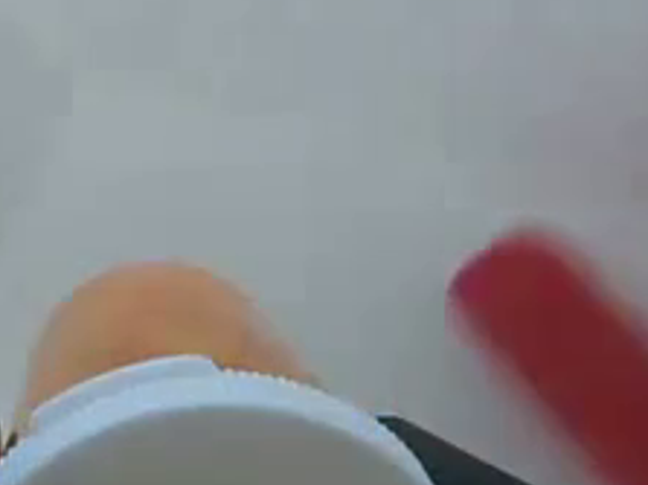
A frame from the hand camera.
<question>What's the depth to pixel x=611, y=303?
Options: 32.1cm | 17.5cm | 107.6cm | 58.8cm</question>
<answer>32.1cm</answer>
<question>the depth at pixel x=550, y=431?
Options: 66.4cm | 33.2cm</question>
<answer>33.2cm</answer>
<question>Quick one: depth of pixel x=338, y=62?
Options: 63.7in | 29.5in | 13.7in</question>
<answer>13.7in</answer>
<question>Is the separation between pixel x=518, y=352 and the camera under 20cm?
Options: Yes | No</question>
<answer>No</answer>
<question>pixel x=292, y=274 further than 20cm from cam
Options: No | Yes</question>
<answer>Yes</answer>
